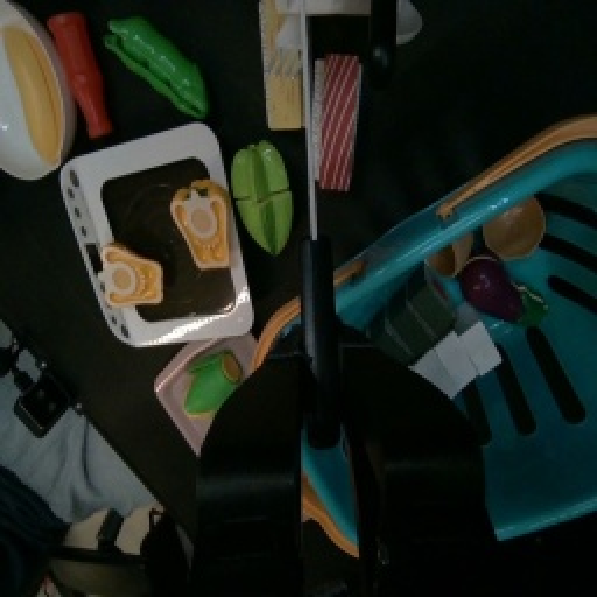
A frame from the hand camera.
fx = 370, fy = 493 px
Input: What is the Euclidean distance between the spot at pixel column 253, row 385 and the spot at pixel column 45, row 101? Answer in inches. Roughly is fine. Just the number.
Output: 14
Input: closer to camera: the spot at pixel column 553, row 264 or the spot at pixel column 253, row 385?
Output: spot at pixel column 253, row 385
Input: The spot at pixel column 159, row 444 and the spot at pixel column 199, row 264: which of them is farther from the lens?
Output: spot at pixel column 159, row 444
